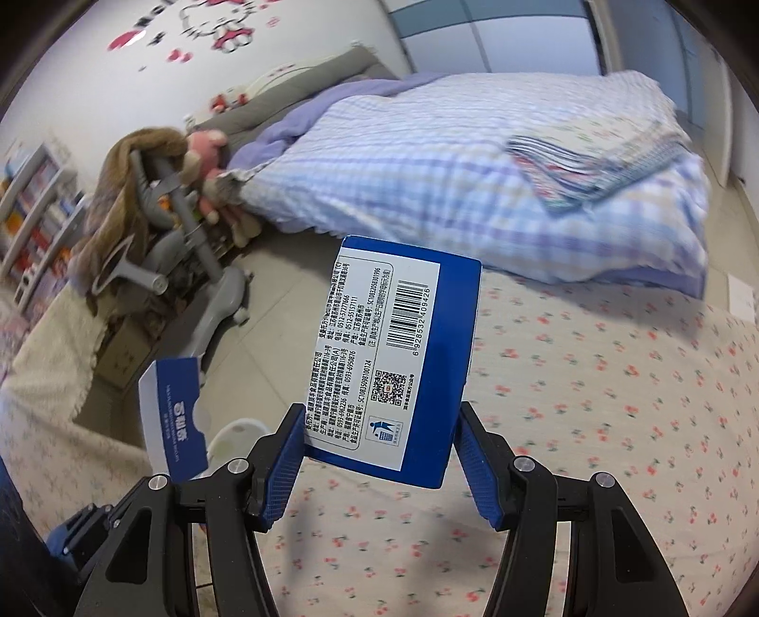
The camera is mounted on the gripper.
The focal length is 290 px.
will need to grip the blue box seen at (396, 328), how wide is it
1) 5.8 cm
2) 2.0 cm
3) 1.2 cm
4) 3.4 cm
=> 1) 5.8 cm
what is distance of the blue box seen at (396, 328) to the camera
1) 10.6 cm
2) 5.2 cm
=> 1) 10.6 cm
